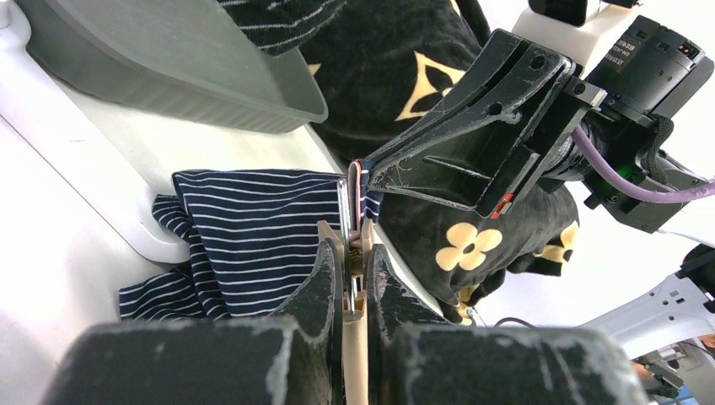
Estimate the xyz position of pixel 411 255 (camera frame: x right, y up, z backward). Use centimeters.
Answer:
(8.1, -8.7, -61.7)

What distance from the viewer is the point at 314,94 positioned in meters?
0.518

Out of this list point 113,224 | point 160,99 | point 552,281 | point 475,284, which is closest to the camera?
point 113,224

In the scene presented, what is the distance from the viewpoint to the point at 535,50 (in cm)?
19.6

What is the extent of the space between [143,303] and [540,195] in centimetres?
57.4

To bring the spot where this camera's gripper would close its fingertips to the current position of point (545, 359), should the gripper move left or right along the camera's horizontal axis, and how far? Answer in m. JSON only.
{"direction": "right", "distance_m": 0.018}

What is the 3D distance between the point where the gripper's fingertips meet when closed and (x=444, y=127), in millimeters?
93

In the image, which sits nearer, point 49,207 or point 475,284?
point 49,207

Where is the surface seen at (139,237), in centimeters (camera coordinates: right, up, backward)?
(-14.3, -2.1, -23.1)

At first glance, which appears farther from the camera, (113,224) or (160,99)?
(160,99)

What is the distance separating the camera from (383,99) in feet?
1.788

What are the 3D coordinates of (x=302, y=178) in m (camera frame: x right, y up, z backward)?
(-0.044, 0.018, -0.262)

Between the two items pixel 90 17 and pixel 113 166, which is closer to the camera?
pixel 113 166

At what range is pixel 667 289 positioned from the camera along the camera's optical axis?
43.9cm

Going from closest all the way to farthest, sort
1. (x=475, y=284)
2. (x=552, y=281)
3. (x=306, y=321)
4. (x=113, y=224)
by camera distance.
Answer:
(x=306, y=321) < (x=113, y=224) < (x=475, y=284) < (x=552, y=281)

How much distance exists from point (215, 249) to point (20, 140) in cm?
12.8

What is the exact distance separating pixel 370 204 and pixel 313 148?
371 millimetres

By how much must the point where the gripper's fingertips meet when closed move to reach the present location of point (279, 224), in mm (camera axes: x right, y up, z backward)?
(-54, 5, -93)

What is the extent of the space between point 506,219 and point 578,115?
39.9 cm

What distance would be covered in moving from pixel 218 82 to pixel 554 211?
1.832 feet

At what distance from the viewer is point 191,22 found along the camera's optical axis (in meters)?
0.439

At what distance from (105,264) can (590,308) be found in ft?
2.941

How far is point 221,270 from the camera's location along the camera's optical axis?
222mm

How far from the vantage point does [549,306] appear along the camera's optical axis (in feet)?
2.715

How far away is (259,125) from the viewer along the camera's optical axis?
41.5 centimetres

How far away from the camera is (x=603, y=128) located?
0.269m

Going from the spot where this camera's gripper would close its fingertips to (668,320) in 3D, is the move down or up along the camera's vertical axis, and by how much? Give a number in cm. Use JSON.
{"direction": "down", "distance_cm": 12.0}
